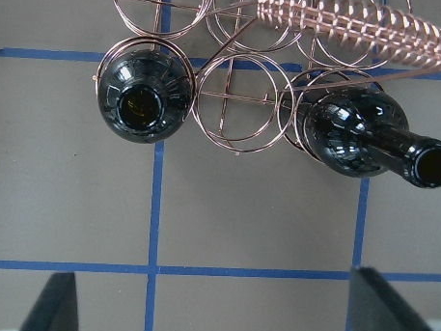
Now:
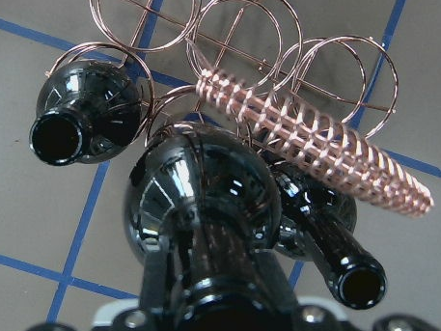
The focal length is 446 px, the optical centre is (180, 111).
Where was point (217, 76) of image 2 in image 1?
out of view
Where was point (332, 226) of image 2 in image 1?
[389, 131]
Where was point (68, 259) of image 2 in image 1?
[149, 250]
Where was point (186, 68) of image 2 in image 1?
[210, 45]
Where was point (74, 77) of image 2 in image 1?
[124, 69]
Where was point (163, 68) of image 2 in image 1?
[188, 52]
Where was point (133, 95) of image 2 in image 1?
[180, 70]
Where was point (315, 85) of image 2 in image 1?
hidden
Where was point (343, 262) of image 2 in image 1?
[410, 151]
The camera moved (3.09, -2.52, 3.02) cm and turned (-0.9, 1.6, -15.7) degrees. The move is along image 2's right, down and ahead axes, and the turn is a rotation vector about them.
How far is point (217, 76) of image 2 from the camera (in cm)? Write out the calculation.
Match in image 1: out of view, so can't triangulate
Estimated depth ≈ 15.2 cm
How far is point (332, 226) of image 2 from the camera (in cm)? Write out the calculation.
Match in image 1: (389, 131)
Lens distortion: small
Corrected for the turn = (389, 131) rotated by (0.9, -1.6, 15.7) degrees = (362, 177)
Parallax in y = 177 − 226 = -49 px
Pixels from centre = 177 − 111 = 66 px
Depth = (focal length × move down − pixels from centre × move ahead) ÷ parallax = (446 × (-2.52) − 66 × 3.02) ÷ (-49) = (-1123.92 − 199.32) ÷ (-49) = -1323.24 ÷ (-49) = 27.0 cm
